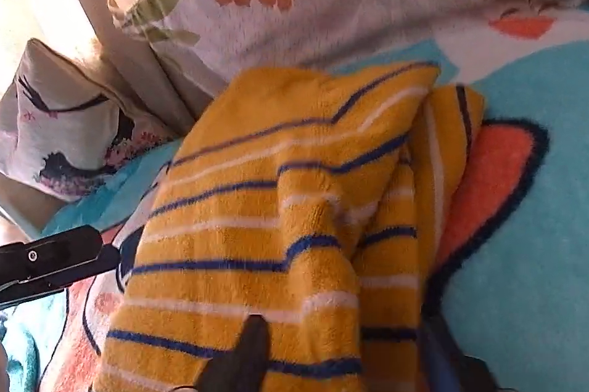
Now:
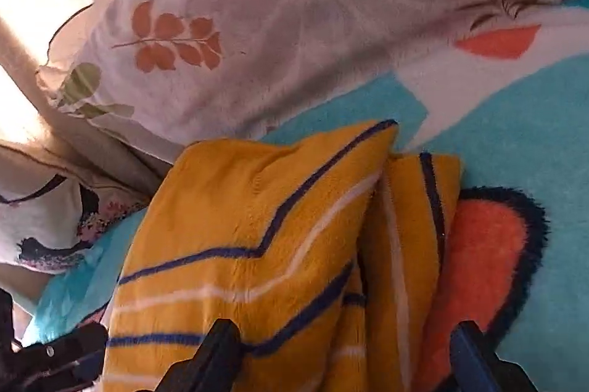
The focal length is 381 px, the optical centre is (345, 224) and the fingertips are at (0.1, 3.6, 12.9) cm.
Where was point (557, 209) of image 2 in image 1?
[559, 129]
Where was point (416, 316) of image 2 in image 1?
[447, 188]
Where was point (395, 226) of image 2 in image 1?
[435, 126]
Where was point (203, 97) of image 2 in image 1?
[267, 36]
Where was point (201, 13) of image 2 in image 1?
out of view
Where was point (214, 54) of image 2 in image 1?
out of view
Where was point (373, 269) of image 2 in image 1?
[417, 150]
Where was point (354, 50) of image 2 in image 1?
[405, 17]
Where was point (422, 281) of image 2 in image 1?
[454, 164]
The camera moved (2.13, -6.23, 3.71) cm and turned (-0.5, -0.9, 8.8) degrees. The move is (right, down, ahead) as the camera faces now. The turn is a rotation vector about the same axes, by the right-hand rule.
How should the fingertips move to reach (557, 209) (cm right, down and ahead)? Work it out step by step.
Same point in image 1: (559, 129)
Lens distortion: too large to triangulate
Depth by eye ≈ 13.6 cm
Right of the camera ≈ 8.5 cm
Down from the camera ≈ -0.6 cm
Offset = (right, down, depth) - fingertips = (8.5, -0.6, 13.6) - (0.1, 3.6, 12.9) = (8.4, -4.2, 0.7) cm
If I closed now, would that point be between the fingertips? no
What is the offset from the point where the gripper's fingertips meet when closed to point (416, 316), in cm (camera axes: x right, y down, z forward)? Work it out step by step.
Same point in image 1: (447, 188)
Lens distortion: small
Without the rotation = (447, 188) rotated by (0.5, 0.9, -8.8) degrees = (447, 169)
Disparity in y = 169 - 316 = -147 px
Pixels from centre = 169 - 224 = -55 px
Depth = (focal length × move down - pixels from centre × move ahead) / disparity = (381 × (-6.23) - (-55) × 3.71) / (-147) = (-2373.63 - (-204.05)) / (-147) = -2169.58 / (-147) = 14.8 cm
Right of the camera = (x - centre x) × depth / focal length = (416 - 345) × 14.8 / 381 = 2.8 cm
Down from the camera = (y - centre y) × depth / focal length = (316 - 224) × 14.8 / 381 = 3.6 cm
Offset = (right, down, depth) - fingertips = (2.8, 3.6, 14.8) - (0.1, 3.6, 12.9) = (2.7, 0.0, 1.9) cm
If I closed now, would that point be between the fingertips? no
